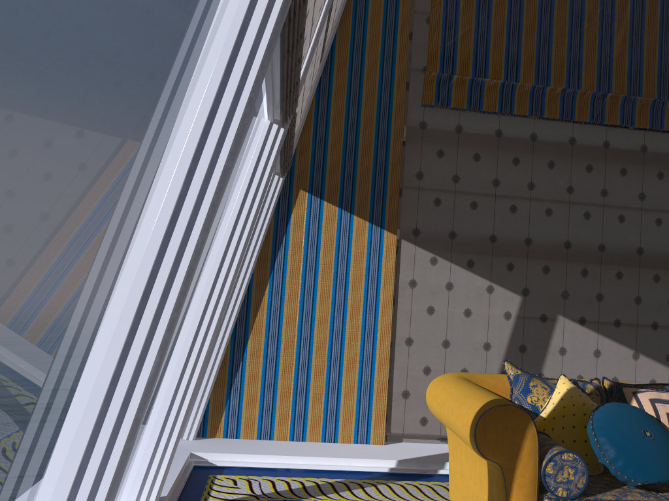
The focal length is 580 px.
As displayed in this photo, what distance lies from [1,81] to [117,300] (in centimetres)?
1938

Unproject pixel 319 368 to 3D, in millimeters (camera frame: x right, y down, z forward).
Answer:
(-221, 888, 4605)

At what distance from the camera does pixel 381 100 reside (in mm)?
4789

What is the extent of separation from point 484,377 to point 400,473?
1215mm

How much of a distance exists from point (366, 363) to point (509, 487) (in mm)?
2136

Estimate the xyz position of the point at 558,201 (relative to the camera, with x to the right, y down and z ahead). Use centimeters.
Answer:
(180, -47, 495)

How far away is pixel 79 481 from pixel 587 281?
441 cm

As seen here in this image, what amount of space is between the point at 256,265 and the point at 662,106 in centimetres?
374

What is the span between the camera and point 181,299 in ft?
5.27

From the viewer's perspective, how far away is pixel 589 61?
193 inches

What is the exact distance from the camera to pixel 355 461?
419 cm

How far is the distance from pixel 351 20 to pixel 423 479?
12.0ft

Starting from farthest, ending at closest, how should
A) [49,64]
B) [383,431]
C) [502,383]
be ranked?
[49,64] → [383,431] → [502,383]

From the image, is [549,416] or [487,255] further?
[487,255]

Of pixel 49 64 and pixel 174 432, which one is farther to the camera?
pixel 49 64

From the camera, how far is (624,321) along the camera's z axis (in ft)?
16.3

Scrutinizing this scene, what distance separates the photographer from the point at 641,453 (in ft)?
8.92

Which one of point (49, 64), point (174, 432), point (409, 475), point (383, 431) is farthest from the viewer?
point (49, 64)

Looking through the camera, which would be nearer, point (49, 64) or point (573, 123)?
point (573, 123)

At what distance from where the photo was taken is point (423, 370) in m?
4.73

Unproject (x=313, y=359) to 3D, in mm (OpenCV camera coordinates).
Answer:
(-262, 820, 4604)

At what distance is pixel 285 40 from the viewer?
2048 mm

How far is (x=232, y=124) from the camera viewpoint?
162cm
